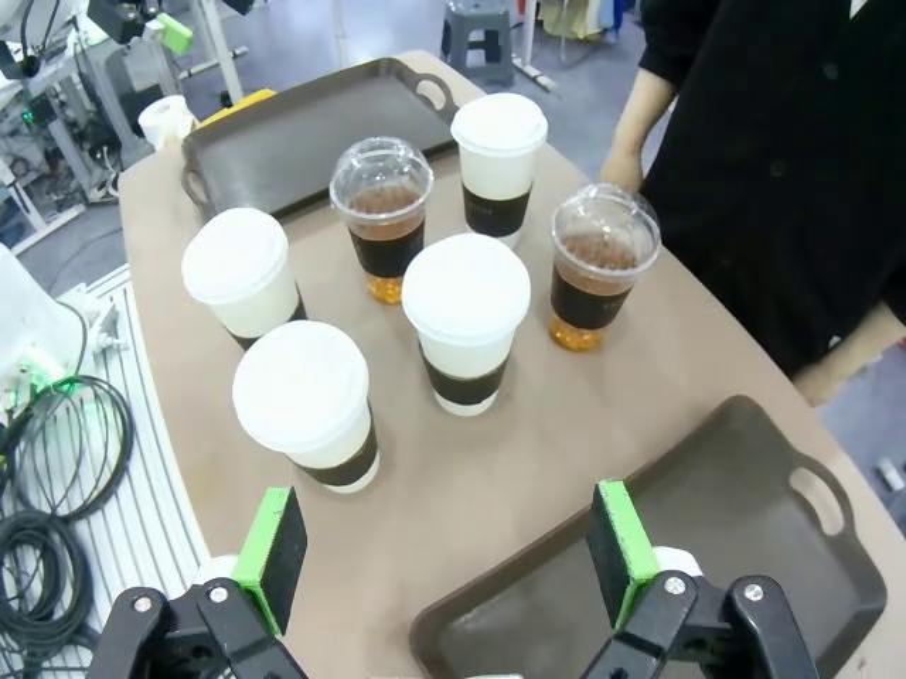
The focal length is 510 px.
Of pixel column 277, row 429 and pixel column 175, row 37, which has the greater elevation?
Pixel column 175, row 37.

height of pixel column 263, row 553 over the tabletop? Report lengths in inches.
Approx. 12.9 in.

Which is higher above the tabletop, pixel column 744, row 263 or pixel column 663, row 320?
Pixel column 744, row 263.

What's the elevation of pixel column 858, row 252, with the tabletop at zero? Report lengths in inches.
Approx. 5.2 in.

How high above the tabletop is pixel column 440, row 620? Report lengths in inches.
Approx. 0.6 in.

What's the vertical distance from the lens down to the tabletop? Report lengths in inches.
Approx. 17.3 in.

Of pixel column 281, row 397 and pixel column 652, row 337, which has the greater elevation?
Pixel column 281, row 397.

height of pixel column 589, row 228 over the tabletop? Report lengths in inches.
Approx. 6.5 in.

